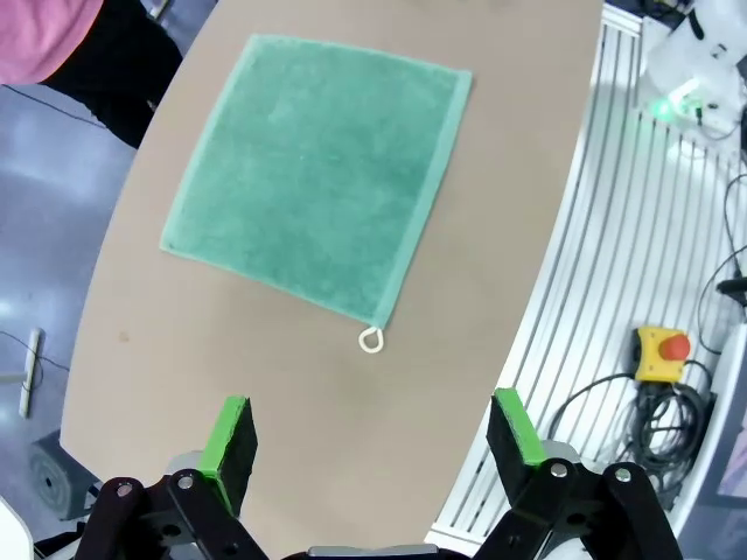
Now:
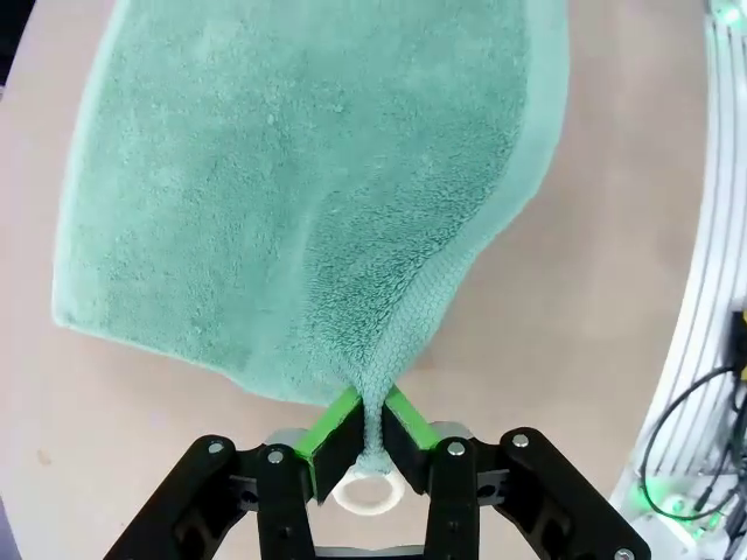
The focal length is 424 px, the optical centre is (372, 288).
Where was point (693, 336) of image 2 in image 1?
[591, 341]
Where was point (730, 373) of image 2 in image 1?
[631, 380]
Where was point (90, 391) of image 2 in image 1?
[169, 291]
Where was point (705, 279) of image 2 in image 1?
[602, 298]
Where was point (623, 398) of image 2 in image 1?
[486, 334]
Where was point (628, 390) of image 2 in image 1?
[489, 329]
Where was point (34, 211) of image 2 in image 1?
[161, 184]
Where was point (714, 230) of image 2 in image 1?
[612, 262]
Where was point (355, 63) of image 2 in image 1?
[349, 134]
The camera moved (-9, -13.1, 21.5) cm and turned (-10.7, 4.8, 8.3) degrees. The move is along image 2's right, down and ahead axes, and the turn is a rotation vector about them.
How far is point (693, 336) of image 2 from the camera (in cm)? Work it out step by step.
In image 1: (591, 341)
Lens distortion: too large to triangulate
Depth by eye: about 38.6 cm
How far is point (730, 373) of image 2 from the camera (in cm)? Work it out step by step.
In image 1: (631, 380)
Lens distortion: too large to triangulate
Depth by eye: about 38.7 cm
